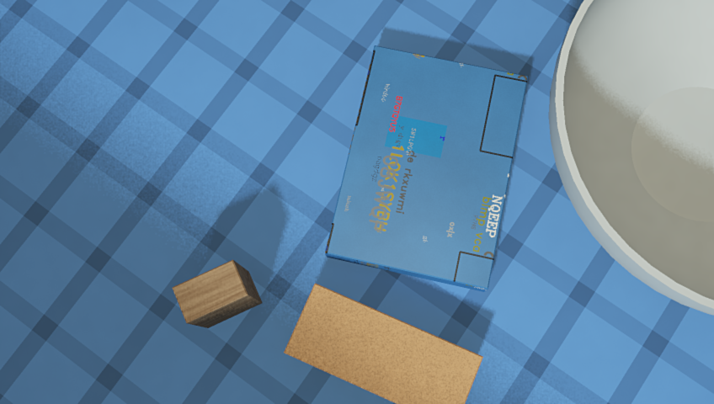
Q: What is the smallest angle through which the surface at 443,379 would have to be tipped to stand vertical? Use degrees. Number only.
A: 90
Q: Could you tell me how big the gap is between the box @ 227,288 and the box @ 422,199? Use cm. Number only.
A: 5
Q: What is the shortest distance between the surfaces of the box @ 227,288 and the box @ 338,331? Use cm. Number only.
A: 3
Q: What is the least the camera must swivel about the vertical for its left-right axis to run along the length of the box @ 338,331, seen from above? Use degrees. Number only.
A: 24
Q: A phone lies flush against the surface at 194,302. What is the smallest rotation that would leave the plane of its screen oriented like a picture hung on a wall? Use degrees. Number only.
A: 90
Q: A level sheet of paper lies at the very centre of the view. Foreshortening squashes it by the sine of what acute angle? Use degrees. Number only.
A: 77
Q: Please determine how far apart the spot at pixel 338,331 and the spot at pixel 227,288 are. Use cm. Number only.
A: 8
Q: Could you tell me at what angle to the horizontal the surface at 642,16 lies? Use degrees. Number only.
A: 46
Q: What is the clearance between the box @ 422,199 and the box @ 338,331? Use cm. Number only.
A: 2
